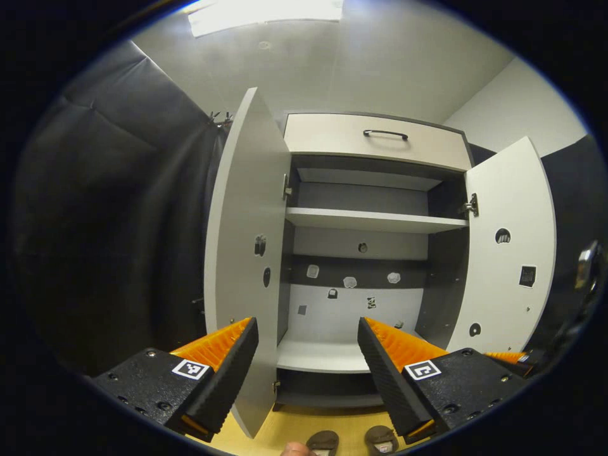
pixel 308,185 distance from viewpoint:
62.9 centimetres
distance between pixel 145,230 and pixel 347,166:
61.5 centimetres
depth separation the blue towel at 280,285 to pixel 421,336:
Can't see any blue towel
